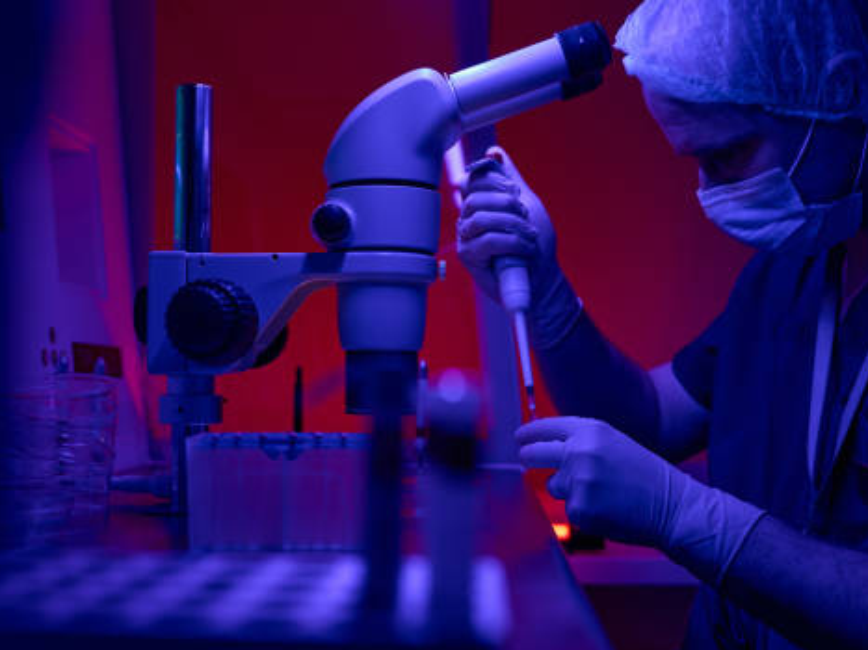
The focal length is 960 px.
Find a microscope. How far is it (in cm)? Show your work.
Pixel: (348, 231)
Endpoints: (162, 398), (593, 23)
Apparent size = sqrt((593 - 162)**2 + (398 - 23)**2) = 571 px
Real size ~ 41.1 cm
Depth = focal length * real size / apparent size = 960 * 41.1 / 571 = 69.1 cm
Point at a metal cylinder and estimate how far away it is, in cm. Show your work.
Pixel: (190, 244)
Endpoints: (179, 511), (194, 84)
Apparent size = sqrt((194 - 179)**2 + (511 - 84)**2) = 427 px
Real size ~ 33.9 cm
Depth = focal length * real size / apparent size = 960 * 33.9 / 427 = 76.2 cm
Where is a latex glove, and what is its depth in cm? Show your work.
Pixel: (636, 494)
Endpoints: (517, 429), (738, 548)
Apparent size = sqrt((738 - 517)**2 + (548 - 429)**2) = 251 px
Real size ~ 18.5 cm
Depth = focal length * real size / apparent size = 960 * 18.5 / 251 = 70.8 cm
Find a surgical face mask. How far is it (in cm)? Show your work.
Pixel: (783, 210)
Endpoints: (703, 208), (861, 210)
Apparent size = sqrt((861 - 703)**2 + (210 - 208)**2) = 158 px
Real size ~ 13.2 cm
Depth = focal length * real size / apparent size = 960 * 13.2 / 158 = 80.2 cm
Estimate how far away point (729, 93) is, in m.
0.768
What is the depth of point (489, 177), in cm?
85.9
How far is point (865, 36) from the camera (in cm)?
75.1
